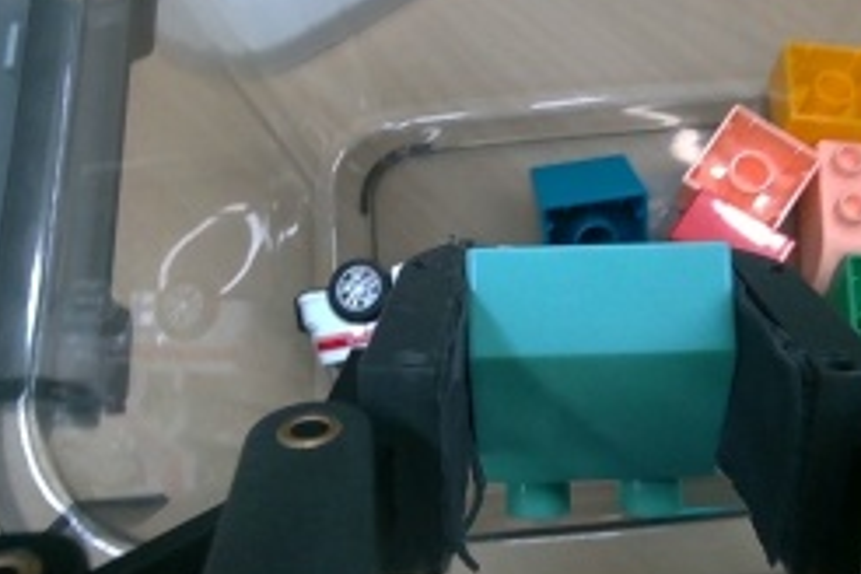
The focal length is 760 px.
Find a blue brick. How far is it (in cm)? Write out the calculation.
Location: (589, 201)
Endpoints: (538, 205), (646, 196)
Apparent size = √((646 − 538)² + (205 − 196)²) = 108 px
Physical size ≈ 3.2 cm
Depth = focal length × physical size / apparent size = 760 × 3.2 / 108 = 22.5 cm
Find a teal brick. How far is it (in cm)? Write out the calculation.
Location: (593, 351)
Endpoints: (599, 247), (606, 478)
Apparent size = √((606 − 599)² + (478 − 247)²) = 231 px
Physical size ≈ 2.8 cm
Depth = focal length × physical size / apparent size = 760 × 2.8 / 231 = 9.2 cm
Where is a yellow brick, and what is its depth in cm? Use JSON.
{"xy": [834, 92], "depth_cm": 24.9}
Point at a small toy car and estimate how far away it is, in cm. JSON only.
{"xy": [344, 306], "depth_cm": 20.1}
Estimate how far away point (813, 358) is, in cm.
7.3
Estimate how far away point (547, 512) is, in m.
0.093
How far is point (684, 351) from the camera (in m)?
0.088
